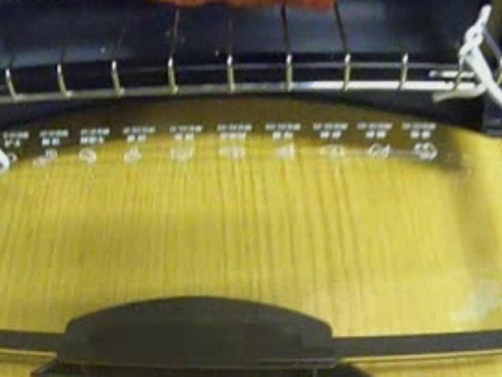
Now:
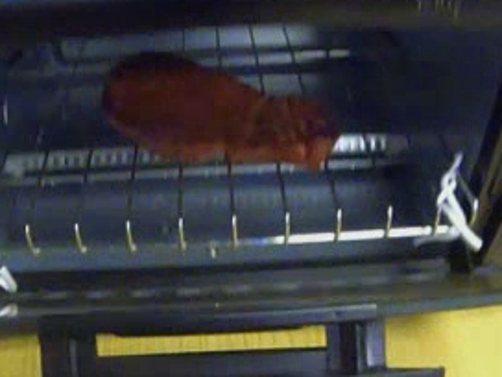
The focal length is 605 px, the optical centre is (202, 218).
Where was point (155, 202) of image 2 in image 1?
[159, 17]
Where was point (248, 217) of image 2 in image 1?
[256, 23]
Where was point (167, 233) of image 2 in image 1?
[170, 39]
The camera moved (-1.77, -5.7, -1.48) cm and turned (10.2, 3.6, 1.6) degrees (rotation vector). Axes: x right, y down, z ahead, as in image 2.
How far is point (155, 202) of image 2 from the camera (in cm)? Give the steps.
In image 1: (159, 17)
Lens distortion: too large to triangulate
Depth by eye ≈ 32.8 cm
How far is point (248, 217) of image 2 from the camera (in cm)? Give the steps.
In image 1: (256, 23)
Lens distortion: too large to triangulate
Depth by eye ≈ 31.3 cm
